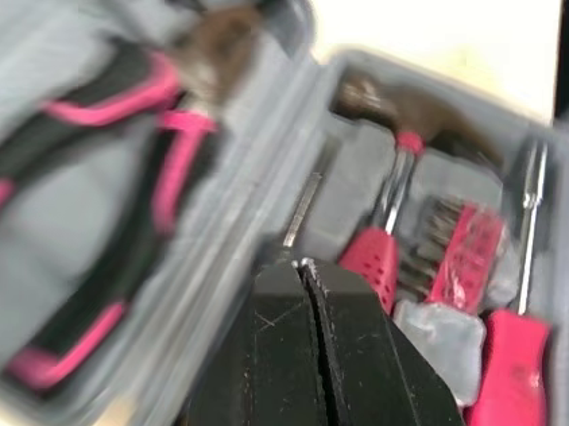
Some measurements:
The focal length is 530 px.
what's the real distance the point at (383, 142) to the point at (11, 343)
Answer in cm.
16.1cm
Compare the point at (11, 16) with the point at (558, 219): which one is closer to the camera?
The point at (11, 16)
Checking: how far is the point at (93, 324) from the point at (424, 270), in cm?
11.6cm
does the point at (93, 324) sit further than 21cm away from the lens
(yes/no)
No
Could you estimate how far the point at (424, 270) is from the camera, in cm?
19.7cm
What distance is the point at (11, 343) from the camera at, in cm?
14.1cm
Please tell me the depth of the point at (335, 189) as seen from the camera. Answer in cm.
20.9cm
